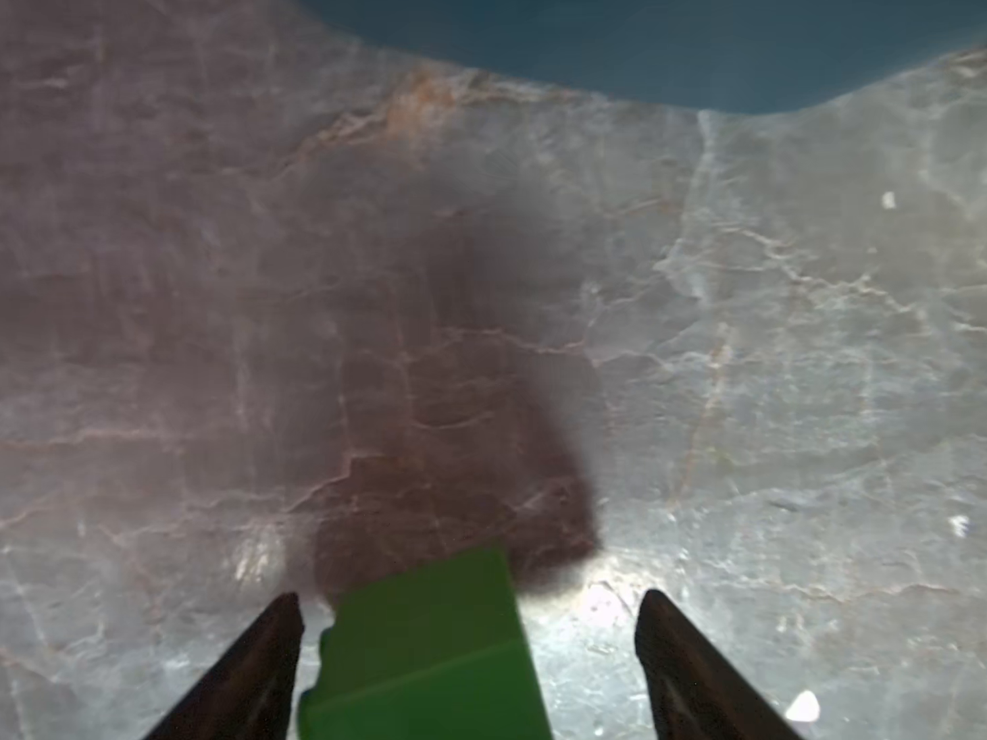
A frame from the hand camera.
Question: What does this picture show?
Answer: A green block sits between two dark gripper fingers above a grey, marble-like surface, with part of a dark blue object at the top edge.

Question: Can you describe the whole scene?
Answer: The camera looks down at a shiny grey surface with pale, crack-like veins and a few bright reflections. At the bottom, a plain green block is between two dark gripper fingers, and a dark shadow stretches away from it. A dark blue shape with a curved edge is cut off by the top of the picture.

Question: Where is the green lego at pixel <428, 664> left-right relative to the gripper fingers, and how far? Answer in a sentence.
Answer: The left-right offset of the green lego at pixel <428, 664> with respect to the end effector is 0.6 centimeters left.

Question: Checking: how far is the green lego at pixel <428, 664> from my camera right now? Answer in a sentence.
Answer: Relative to the camera, the green lego at pixel <428, 664> sits at a depth of 7.5 centimeters.

